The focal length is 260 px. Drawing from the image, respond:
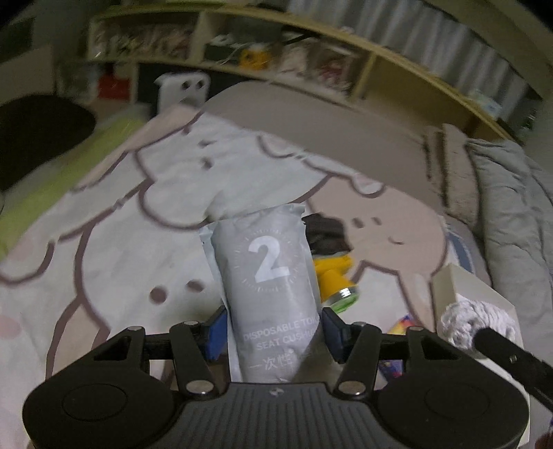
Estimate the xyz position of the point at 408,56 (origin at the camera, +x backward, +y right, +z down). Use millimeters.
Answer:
(-840, 630, -935)

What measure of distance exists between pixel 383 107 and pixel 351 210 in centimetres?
93.3

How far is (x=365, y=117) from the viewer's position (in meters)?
0.85

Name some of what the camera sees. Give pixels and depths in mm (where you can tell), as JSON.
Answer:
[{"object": "yellow-capped bottle", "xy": [334, 276], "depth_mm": 302}, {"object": "yarn ball", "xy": [467, 321]}, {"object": "cartoon-print blanket", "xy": [114, 221], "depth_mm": 285}, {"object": "grey packet", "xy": [268, 276], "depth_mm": 141}]

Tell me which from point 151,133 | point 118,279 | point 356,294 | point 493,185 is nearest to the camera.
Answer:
point 118,279

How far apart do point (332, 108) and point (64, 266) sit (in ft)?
3.03

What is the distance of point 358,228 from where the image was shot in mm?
429

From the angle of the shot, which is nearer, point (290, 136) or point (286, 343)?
point (286, 343)

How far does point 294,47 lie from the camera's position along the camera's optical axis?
0.80 m

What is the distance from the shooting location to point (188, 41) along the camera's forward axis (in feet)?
2.59

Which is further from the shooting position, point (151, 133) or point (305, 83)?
point (305, 83)

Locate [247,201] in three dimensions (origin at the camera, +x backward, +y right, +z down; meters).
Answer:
(-0.389, -0.043, -0.077)

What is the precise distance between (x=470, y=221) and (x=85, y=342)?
0.92 metres

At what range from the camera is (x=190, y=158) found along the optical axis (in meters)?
0.41

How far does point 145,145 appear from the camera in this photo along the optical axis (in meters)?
0.40

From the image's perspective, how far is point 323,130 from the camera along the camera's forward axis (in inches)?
26.50

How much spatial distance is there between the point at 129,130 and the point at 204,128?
1.221 ft

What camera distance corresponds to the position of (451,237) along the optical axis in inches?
20.25
